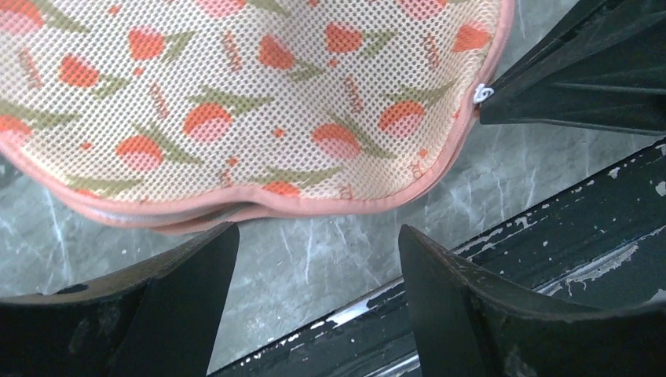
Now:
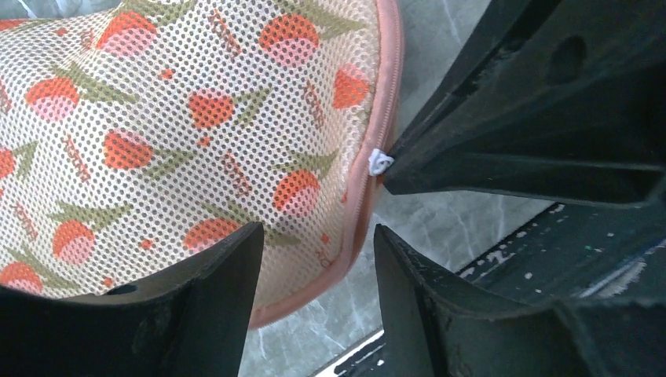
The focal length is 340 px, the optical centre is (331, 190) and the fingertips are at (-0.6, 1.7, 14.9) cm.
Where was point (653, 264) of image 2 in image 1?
[643, 248]
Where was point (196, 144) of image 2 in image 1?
[326, 63]
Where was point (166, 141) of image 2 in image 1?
[304, 55]
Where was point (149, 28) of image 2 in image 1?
out of view
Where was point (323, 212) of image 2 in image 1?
[425, 132]
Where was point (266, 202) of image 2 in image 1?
[373, 122]
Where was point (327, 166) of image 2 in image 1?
[439, 95]
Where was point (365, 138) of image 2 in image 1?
[481, 71]
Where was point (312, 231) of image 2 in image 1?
[410, 148]
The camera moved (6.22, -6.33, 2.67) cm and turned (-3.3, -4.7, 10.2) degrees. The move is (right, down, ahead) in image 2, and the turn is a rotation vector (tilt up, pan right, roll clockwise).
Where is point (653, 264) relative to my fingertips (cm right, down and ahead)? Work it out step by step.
In image 1: (643, 248)
Lens distortion: small
With the camera's turn undone = (643, 248) rotated by (3.3, 4.7, -10.2) degrees = (702, 169)
Parallax in y = 169 − 264 = -95 px
Pixels from centre = 169 − 190 = -21 px
Depth = (focal length × move down − pixels from centre × move ahead) ÷ parallax = (340 × (-6.33) − (-21) × 2.67) ÷ (-95) = (-2152.2 − (-56.07)) ÷ (-95) = -2096.13 ÷ (-95) = 22.1 cm
Right of the camera ≈ 21.2 cm
Down from the camera ≈ 4.8 cm
Offset = (right, down, depth) − fingertips = (21.2, 4.8, 22.1) − (-0.6, 1.7, 14.9) = (21.8, 3.1, 7.2) cm
Between the fingers? no
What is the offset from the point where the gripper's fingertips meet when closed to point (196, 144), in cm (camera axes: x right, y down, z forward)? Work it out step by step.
In image 1: (326, 63)
Lens distortion: small
With the camera's turn undone = (326, 63) rotated by (3.3, 4.7, -10.2) degrees = (329, 41)
Parallax in x = 329 − 196 = 133 px
Pixels from centre = 329 − 331 = -2 px
Depth = (focal length × move right − pixels from centre × move ahead) ÷ parallax = (340 × 6.22 − (-2) × 2.67) ÷ 133 = (2114.8 − (-5.34)) ÷ 133 = 2120.14 ÷ 133 = 15.9 cm
Right of the camera = (x − centre x) × depth ÷ focal length = (196 − 331) × 15.9 ÷ 340 = -6.3 cm
Down from the camera = (y − centre y) × depth ÷ focal length = (144 − 190) × 15.9 ÷ 340 = -2.2 cm
Offset = (right, down, depth) − fingertips = (-6.3, -2.2, 15.9) − (-0.6, 1.7, 14.9) = (-5.7, -3.9, 1.0) cm
Between the fingers? no
